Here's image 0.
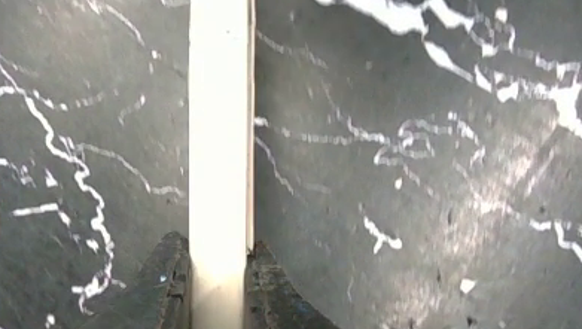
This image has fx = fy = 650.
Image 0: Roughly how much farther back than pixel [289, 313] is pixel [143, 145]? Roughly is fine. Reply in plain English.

Pixel [143, 145] is farther from the camera than pixel [289, 313] by 14 cm.

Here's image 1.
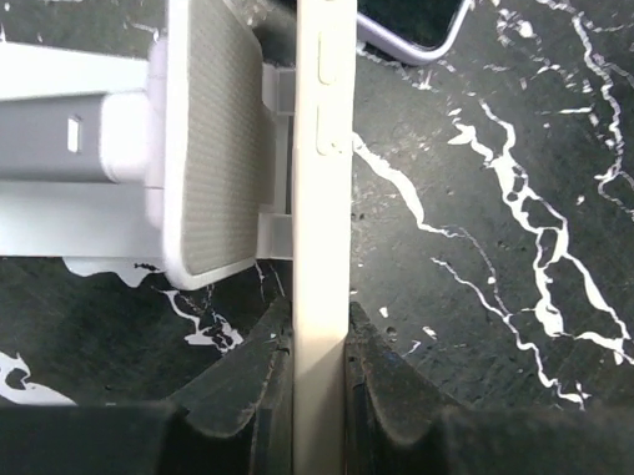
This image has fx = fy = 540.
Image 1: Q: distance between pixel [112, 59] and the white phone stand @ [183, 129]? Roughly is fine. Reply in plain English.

Taking depth into account, pixel [112, 59] and the white phone stand @ [183, 129] are 10 cm apart.

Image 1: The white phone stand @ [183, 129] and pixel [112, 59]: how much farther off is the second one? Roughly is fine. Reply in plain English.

With the white phone stand @ [183, 129] set to zero depth, pixel [112, 59] sits at 8 cm.

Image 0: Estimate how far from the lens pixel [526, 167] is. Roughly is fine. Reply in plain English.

The range from the camera to pixel [526, 167] is 24 cm.

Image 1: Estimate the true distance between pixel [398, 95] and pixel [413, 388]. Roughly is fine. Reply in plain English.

In the real scene, pixel [398, 95] and pixel [413, 388] are separated by 16 cm, point to point.

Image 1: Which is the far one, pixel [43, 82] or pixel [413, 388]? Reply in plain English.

Between pixel [43, 82] and pixel [413, 388], the more distant from the lens is pixel [43, 82].

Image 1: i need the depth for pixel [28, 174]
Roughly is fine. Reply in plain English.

Along the camera's viewing axis, pixel [28, 174] is 14 cm out.

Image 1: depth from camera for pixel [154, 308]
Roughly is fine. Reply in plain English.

Pixel [154, 308] appears at a camera distance of 19 cm.

